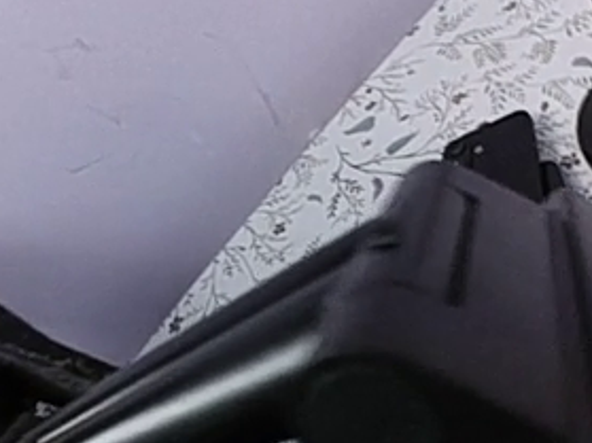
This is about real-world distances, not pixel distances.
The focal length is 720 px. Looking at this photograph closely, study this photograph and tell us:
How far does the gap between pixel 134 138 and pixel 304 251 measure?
20.5 centimetres

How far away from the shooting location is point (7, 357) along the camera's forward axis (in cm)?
13.3

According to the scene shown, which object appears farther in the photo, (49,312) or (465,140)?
(49,312)

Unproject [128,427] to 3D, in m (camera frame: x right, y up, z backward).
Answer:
(-0.018, -0.021, -0.072)

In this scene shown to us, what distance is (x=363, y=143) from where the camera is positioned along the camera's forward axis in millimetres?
606

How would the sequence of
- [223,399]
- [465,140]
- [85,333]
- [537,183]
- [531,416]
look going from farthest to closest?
[85,333] > [465,140] > [537,183] > [223,399] > [531,416]

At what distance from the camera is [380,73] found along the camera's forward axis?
661 mm

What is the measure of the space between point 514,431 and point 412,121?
554 millimetres

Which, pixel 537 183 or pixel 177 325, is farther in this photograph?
pixel 177 325

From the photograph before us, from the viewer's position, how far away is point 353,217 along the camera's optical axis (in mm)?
553

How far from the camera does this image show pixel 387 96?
630 mm

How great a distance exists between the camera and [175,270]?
0.709 meters

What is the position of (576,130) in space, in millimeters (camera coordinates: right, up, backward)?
(186, 65, -459)

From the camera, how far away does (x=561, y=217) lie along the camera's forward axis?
80mm

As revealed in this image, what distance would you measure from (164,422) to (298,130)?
2.222 ft

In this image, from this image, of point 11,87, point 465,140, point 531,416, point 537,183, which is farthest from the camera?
point 11,87

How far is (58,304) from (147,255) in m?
0.098

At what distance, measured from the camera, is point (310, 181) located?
623mm

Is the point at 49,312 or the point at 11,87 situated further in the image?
the point at 49,312

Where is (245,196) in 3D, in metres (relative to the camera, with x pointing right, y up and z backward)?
(-0.051, 0.026, -0.727)

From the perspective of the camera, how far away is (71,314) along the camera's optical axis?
66.9cm

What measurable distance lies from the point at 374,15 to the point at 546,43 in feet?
0.801

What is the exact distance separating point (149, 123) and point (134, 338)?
21.4 centimetres
